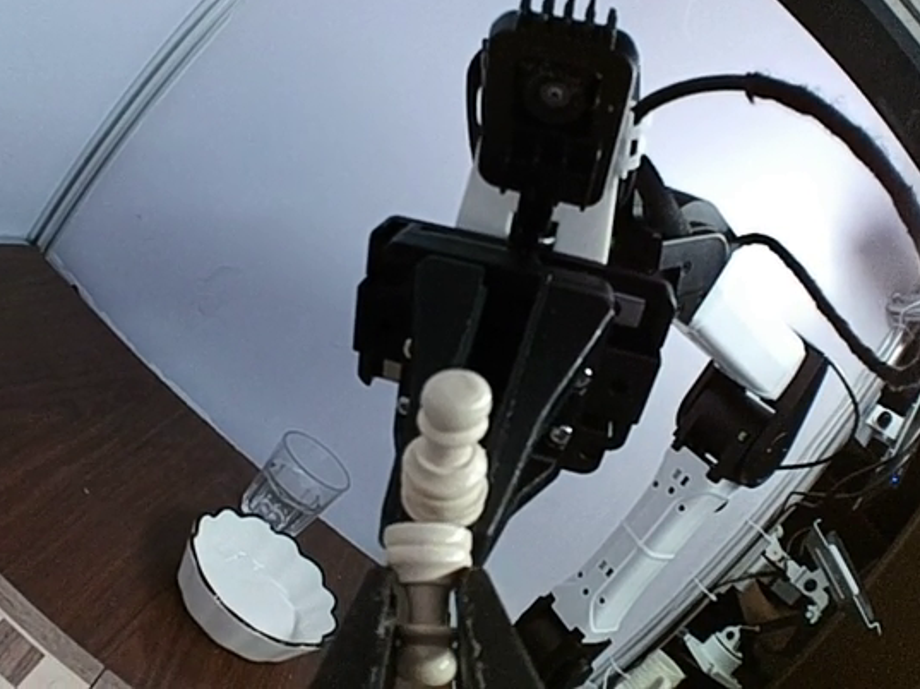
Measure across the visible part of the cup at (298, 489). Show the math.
Actual size ≈ 7.3 cm
Opposite edges: (264, 465), (326, 509)
Apparent size = sqrt((326 - 264)^2 + (509 - 465)^2) = 76 px
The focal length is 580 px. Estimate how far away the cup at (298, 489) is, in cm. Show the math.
Depth = focal length * actual size / apparent size = 580 * 7.3 / 76 = 55.7 cm
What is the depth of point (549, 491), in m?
0.69
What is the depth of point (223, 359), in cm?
69.3
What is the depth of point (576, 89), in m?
0.13
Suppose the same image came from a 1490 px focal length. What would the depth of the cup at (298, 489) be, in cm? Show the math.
Depth = focal length * actual size / apparent size = 1490 * 7.3 / 76 = 143.1 cm
